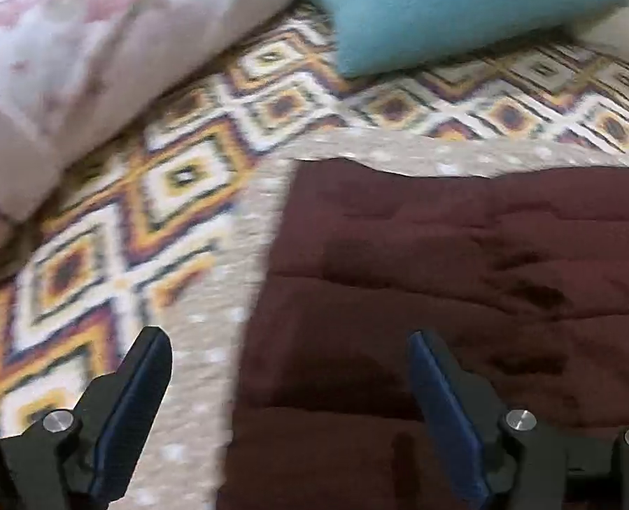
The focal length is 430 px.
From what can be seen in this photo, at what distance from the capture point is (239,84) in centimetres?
49.7

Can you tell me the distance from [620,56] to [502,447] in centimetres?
62.7

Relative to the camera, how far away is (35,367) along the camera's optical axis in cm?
26.0

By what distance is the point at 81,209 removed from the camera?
1.221 feet

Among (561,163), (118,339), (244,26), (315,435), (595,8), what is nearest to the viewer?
(315,435)

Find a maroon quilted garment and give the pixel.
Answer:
(539, 314)

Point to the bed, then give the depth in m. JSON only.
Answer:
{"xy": [182, 187], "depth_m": 0.376}

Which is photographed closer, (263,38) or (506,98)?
(506,98)

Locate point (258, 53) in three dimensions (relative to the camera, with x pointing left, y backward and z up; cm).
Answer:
(7.7, -55.6, 28.4)

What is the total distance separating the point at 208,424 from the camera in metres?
0.23

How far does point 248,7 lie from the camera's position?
52.1cm

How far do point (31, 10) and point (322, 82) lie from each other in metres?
0.33

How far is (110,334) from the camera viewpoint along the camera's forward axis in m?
0.28

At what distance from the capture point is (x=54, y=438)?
6.5 cm

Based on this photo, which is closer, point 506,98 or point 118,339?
point 118,339

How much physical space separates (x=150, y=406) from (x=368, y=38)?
1.397ft

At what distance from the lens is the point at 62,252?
338mm

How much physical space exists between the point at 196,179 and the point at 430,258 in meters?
0.24

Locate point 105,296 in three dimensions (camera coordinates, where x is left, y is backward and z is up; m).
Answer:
(0.159, -0.301, -0.034)
